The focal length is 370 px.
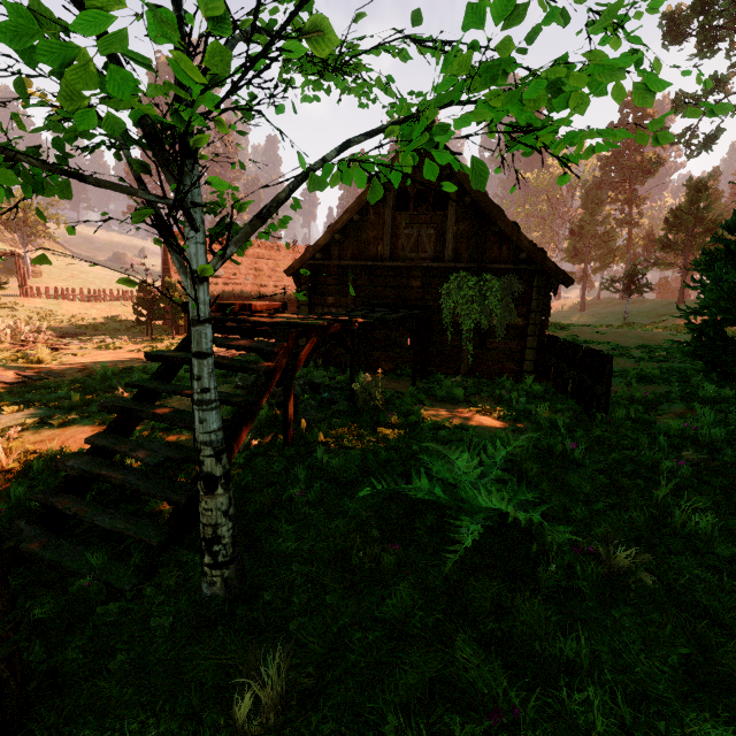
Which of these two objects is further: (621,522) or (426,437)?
(426,437)

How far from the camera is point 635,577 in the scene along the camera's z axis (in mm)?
2812

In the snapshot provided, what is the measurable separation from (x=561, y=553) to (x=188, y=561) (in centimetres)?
293

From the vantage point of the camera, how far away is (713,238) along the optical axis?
56.0 feet

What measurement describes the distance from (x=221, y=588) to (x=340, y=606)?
0.89 metres

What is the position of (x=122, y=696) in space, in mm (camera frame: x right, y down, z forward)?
(-1405, 1878, 2105)

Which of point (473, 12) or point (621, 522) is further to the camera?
point (621, 522)

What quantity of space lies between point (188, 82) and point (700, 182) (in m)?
46.6

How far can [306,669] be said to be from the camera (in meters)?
2.07

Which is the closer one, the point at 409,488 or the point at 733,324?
the point at 409,488

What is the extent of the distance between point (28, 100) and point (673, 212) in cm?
4705

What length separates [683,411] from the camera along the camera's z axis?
7324 millimetres

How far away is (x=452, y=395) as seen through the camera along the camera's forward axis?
807 centimetres

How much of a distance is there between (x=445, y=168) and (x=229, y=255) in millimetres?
11466

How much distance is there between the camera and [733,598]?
2686 millimetres

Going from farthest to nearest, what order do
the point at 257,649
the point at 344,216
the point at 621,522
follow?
the point at 344,216
the point at 621,522
the point at 257,649

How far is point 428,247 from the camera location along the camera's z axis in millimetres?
12266

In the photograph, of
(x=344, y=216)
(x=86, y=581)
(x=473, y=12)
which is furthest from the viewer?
(x=344, y=216)

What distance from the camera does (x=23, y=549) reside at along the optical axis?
3125 mm

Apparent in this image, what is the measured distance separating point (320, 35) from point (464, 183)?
11456mm

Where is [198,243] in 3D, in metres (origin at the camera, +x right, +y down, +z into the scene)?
(-1.01, -0.74, 2.19)

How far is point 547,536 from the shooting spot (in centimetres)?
284

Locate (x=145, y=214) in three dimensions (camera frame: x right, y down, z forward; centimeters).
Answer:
(-104, -72, 172)
